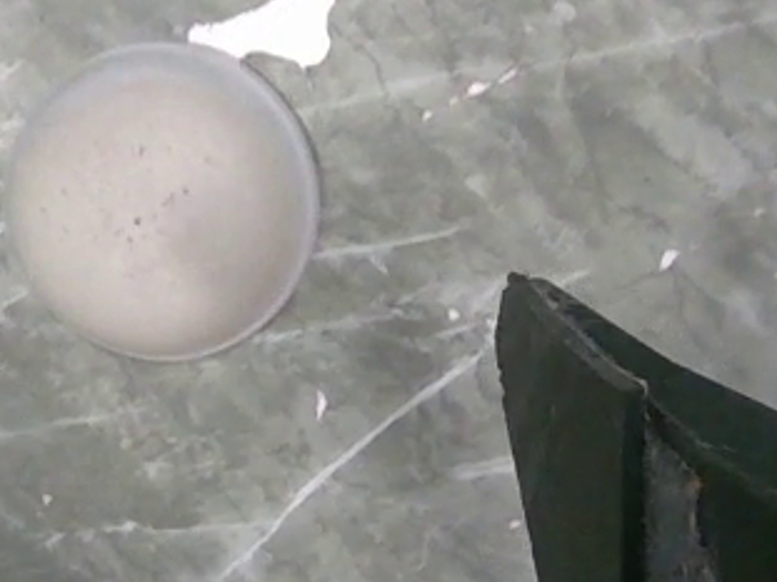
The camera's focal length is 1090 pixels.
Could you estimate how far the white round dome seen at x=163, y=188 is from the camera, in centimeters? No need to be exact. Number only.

22

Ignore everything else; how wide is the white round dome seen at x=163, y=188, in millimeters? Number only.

63

